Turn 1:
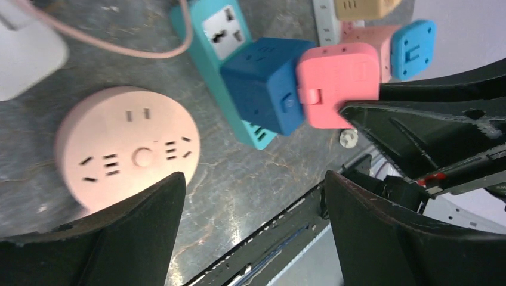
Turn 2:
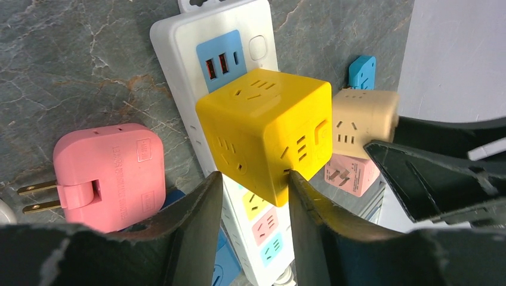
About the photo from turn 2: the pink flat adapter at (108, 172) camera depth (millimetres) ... 147
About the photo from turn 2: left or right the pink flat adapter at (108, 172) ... left
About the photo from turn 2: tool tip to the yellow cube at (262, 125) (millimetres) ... 39
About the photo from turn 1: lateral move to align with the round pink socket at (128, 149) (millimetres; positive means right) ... -91
